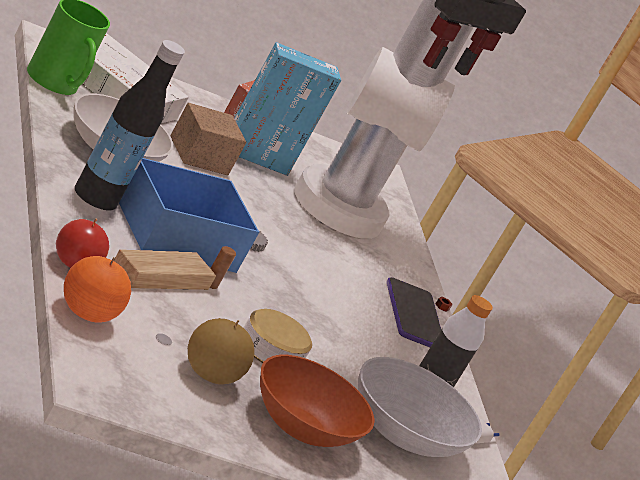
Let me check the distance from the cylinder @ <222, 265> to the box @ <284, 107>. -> 42 cm
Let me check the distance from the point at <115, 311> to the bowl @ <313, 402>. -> 27 cm
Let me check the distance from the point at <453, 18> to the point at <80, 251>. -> 53 cm
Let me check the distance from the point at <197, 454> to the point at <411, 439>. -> 30 cm
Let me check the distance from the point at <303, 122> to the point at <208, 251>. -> 38 cm
